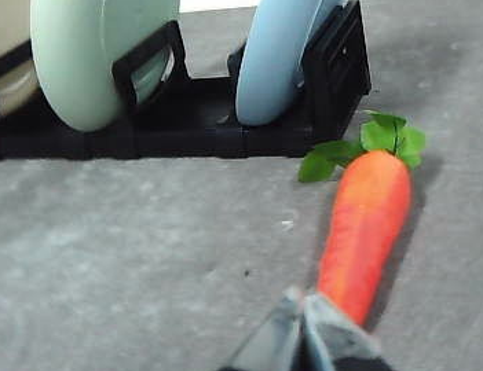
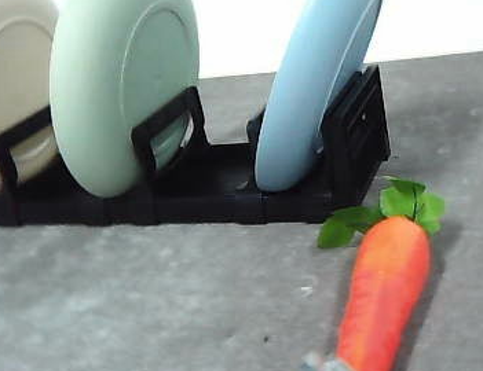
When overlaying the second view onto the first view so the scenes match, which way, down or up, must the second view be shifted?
up
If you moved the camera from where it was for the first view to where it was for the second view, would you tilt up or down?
up
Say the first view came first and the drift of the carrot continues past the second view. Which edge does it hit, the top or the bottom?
the bottom
